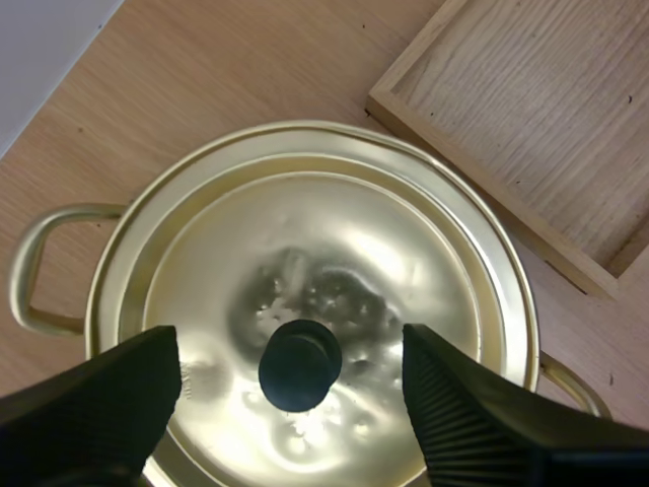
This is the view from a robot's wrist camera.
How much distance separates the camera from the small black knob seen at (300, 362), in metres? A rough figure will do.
0.12 metres

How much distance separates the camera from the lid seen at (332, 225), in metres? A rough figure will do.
0.15 metres

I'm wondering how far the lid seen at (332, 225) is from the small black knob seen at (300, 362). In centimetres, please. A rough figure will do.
5 centimetres

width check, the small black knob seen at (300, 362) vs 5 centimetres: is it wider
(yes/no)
no

